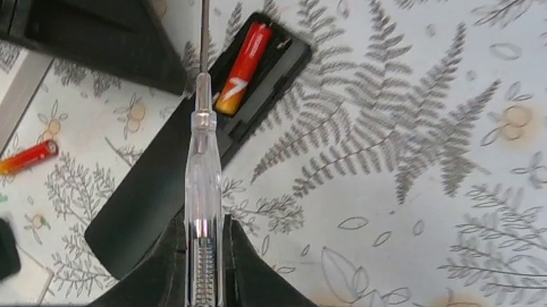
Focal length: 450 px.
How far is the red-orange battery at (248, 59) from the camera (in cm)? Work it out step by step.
True size ≈ 4.4 cm
Edges: (224, 112), (264, 25)
Size in pixels = √((264 - 224)² + (112 - 25)²) = 96 px
Depth = focal length × true size / size in pixels = 450 × 4.4 / 96 = 20.6 cm
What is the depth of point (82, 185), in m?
0.259
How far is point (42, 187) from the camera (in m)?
0.272
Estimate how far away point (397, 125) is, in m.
0.191
